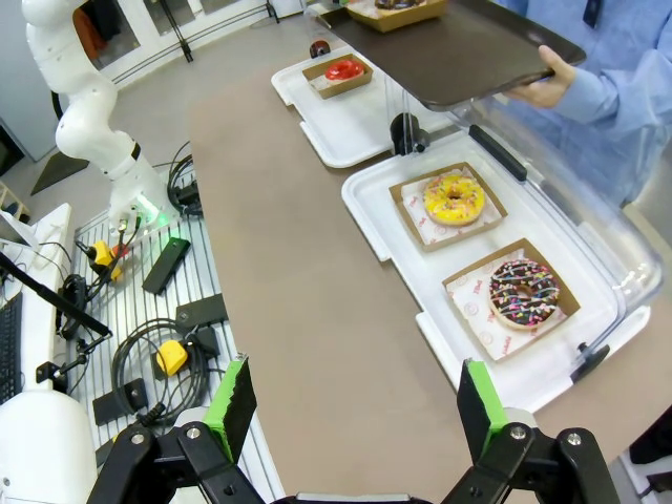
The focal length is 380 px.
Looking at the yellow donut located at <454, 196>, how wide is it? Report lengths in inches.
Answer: 4 in
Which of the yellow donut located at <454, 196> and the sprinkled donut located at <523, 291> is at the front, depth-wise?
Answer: The sprinkled donut
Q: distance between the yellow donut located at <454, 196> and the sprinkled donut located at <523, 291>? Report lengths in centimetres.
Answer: 19 cm
